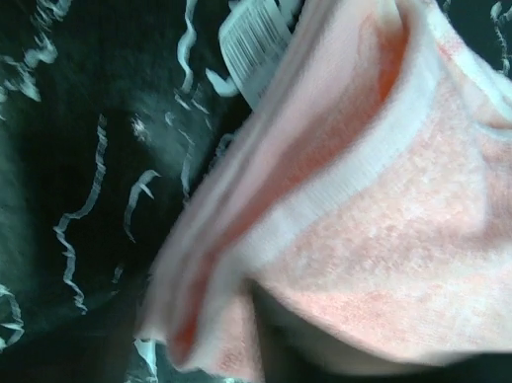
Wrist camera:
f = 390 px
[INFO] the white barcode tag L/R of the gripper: right
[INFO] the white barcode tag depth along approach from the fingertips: 2 in
